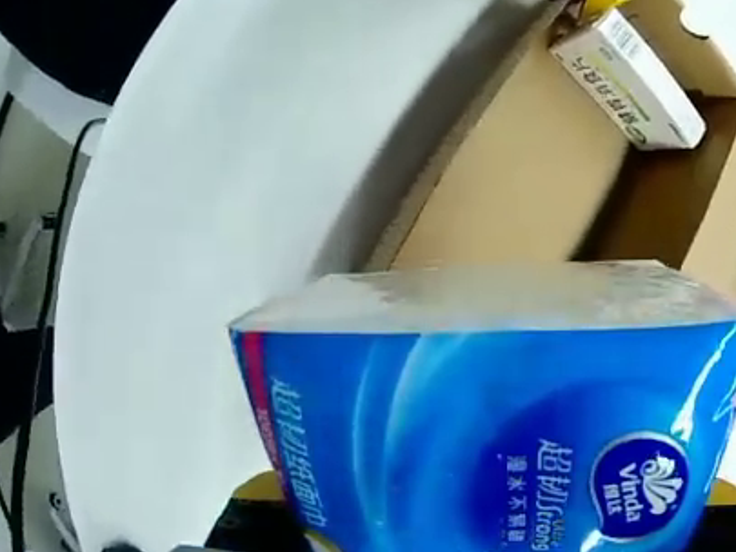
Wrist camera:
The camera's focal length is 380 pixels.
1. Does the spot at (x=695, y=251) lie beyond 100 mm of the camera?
yes
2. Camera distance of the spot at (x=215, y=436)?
263 mm.
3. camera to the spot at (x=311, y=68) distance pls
224 mm or so.
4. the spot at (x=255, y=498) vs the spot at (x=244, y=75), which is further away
the spot at (x=244, y=75)
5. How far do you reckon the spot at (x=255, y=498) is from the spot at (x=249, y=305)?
About 174 mm, straight-line.
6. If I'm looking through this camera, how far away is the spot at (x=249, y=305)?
249 mm.
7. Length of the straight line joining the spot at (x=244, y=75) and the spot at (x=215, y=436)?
It's about 254 mm.
